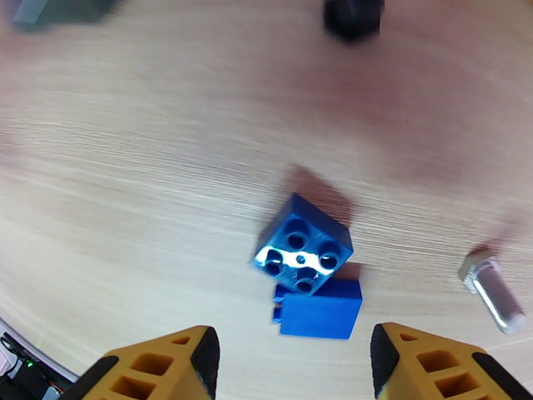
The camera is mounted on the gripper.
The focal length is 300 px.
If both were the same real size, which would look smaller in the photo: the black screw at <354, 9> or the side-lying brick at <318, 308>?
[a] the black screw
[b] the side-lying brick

[b]

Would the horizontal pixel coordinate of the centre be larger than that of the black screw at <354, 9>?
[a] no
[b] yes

[a]

